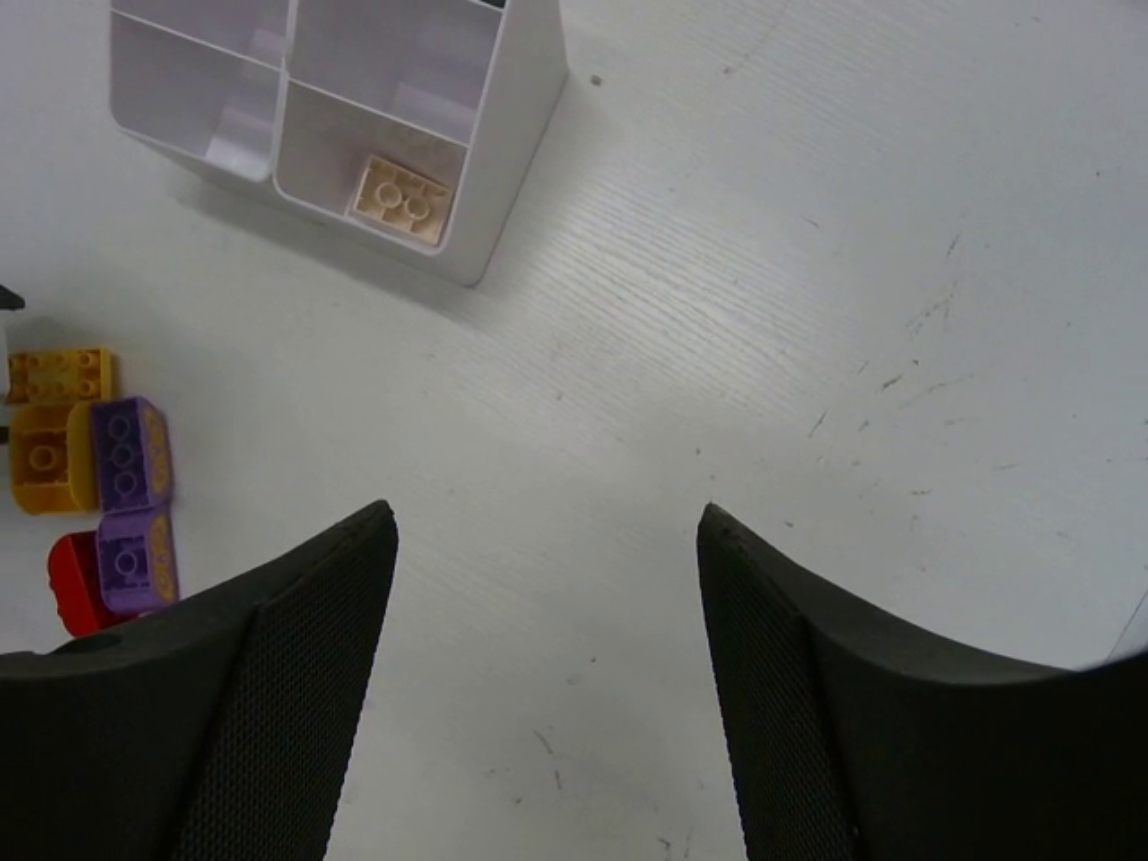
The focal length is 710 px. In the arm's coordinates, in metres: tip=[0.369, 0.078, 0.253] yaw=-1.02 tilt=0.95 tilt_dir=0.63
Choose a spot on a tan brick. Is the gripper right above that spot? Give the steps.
Tan brick: at (402, 196)
Where the gripper would land: (607, 496)
Error right in the image ~ -0.112 m
Error up in the image ~ 0.162 m
Image right, in the arm's axes = (cos(yaw), sin(yaw)) = (cos(-1.02), sin(-1.02)) = (0.523, -0.852)
Image up, in the arm's axes = (-sin(yaw), cos(yaw)) = (0.852, 0.523)
Move = error right * image right + error up * image up = -0.112 * (0.523, -0.852) + 0.162 * (0.852, 0.523) = (0.079, 0.180) m
Target = tip + move = (0.369, 0.078) + (0.079, 0.180) = (0.448, 0.258) m
Length of the move = sqrt(0.079**2 + 0.180**2) = 0.197 m
Lined up (within 0.02 m)? 0.197 >= 0.02, so no
